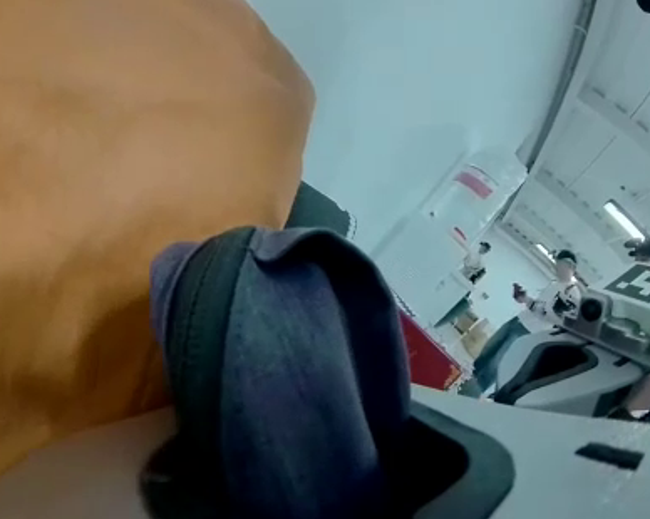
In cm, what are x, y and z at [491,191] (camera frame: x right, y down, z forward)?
(73.8, -30.1, 98.2)

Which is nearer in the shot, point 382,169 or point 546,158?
point 382,169

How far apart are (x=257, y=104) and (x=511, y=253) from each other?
568.9 centimetres

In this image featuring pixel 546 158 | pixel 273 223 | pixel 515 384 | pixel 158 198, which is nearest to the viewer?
pixel 515 384

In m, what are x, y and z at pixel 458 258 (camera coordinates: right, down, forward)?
(0.578, -0.004, 1.024)

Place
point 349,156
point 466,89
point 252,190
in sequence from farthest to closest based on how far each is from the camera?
point 466,89 → point 349,156 → point 252,190

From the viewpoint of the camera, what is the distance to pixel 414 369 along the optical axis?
1.877 ft

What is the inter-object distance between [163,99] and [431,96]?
2.588 ft

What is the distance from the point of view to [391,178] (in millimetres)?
849

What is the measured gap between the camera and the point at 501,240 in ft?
15.043

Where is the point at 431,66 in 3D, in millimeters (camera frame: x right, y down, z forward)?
(295, -538, 570)

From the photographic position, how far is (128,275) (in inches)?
5.23

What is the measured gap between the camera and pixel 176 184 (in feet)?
0.498

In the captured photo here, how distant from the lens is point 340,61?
42.0 centimetres

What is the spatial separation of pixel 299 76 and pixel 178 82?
0.614ft

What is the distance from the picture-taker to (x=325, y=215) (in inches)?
25.34

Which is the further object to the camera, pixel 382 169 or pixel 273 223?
pixel 382 169

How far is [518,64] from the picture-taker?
2.752ft

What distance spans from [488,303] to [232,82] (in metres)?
5.466

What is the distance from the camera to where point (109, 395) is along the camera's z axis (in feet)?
0.404

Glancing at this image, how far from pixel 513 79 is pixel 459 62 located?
0.640m

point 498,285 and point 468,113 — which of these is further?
point 498,285

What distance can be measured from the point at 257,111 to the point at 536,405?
11.52 inches
